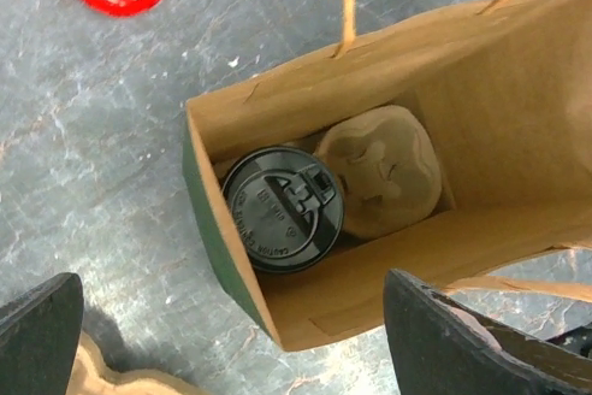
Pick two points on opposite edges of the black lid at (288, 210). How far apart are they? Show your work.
Physical size ~ 8.5 cm
Edges: (264, 149), (310, 265)
Size in the image = sqrt((310 - 264)**2 + (265 - 149)**2) = 125 px
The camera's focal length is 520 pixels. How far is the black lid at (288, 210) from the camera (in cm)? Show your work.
Depth = focal length * physical size / size in the image = 520 * 8.5 / 125 = 35.4 cm
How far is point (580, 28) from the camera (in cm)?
26.4
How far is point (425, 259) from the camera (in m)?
0.307
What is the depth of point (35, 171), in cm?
46.5
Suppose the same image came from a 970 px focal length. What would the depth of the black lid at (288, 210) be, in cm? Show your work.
Depth = focal length * physical size / size in the image = 970 * 8.5 / 125 = 66.0 cm
